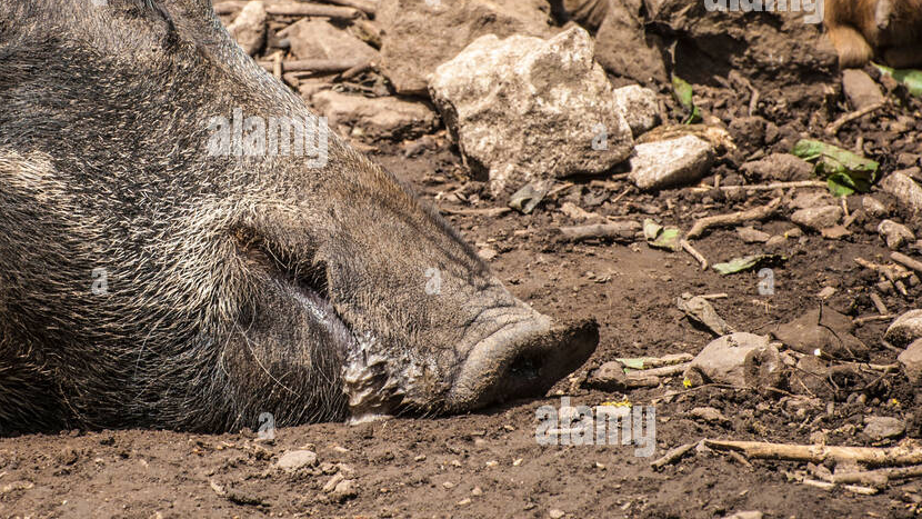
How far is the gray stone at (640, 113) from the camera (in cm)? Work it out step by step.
Edges: (627, 85), (649, 130)
Physical size ~ 15.3 cm
Apparent size = sqrt((649 - 627)**2 + (130 - 85)**2) = 50 px
Focal length ~ 1340 px
Depth = focal length * physical size / apparent size = 1340 * 15.3 / 50 = 410.0 cm
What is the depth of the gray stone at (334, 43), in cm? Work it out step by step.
Edges: (289, 45), (377, 50)
Physical size ~ 30.5 cm
Apparent size = sqrt((377 - 289)**2 + (50 - 45)**2) = 88 px
Depth = focal length * physical size / apparent size = 1340 * 30.5 / 88 = 464.4 cm
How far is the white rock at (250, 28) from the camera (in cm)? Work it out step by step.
Edges: (266, 8), (236, 42)
Physical size ~ 15.9 cm
Apparent size = sqrt((266 - 236)**2 + (42 - 8)**2) = 45 px
Depth = focal length * physical size / apparent size = 1340 * 15.9 / 45 = 473.5 cm
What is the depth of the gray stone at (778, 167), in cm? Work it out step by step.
Edges: (740, 169), (814, 167)
Physical size ~ 21.2 cm
Apparent size = sqrt((814 - 740)**2 + (169 - 167)**2) = 74 px
Depth = focal length * physical size / apparent size = 1340 * 21.2 / 74 = 383.9 cm
